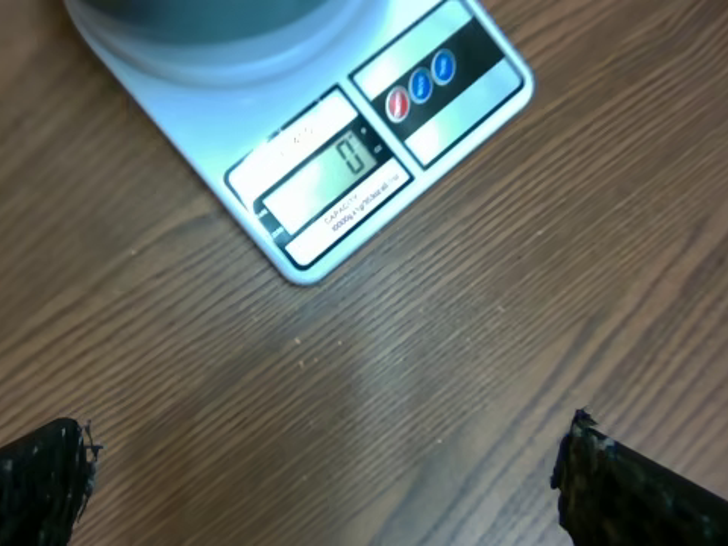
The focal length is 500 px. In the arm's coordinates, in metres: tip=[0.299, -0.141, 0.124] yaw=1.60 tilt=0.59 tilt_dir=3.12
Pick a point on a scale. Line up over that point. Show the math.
Scale: at (320, 114)
Spot straight below the gripper: (316, 386)
Offset right in the image ≈ 0.001 m
Offset up in the image ≈ 0.121 m
Image right, in the arm's axes = (cos(yaw), sin(yaw)) = (cos(1.60), sin(1.60)) = (-0.029, 1.000)
Image up, in the arm's axes = (-sin(yaw), cos(yaw)) = (-1.000, -0.029)
Move = offset right · image right + offset up · image up = 0.001 · (-0.029, 1.000) + 0.121 · (-1.000, -0.029) = (-0.121, -0.003) m
Goal = tip + move = (0.299, -0.141) + (-0.121, -0.003) = (0.178, -0.144) m
Length of the move = √((-0.121)² + (-0.003)²) = 0.121 m
Lined up before the move (within 0.02 m)? 0.121 ≥ 0.02, so no
